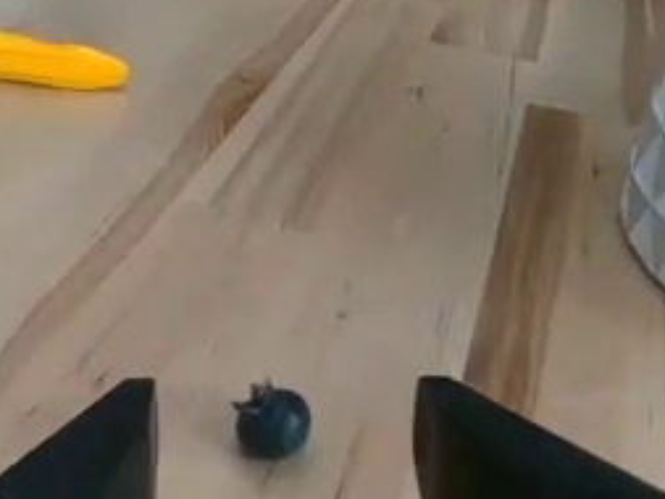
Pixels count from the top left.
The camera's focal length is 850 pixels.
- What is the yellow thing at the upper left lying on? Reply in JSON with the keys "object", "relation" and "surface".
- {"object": "yellow thing", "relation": "on", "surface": "wooden tabletop"}
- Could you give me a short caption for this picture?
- Small dark berry between gripper fingers
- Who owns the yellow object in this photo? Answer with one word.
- Unknown
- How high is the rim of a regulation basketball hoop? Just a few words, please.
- 10 feet (about 3.05 m)
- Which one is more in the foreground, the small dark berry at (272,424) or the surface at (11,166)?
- Should be the small dark berry at (272,424).
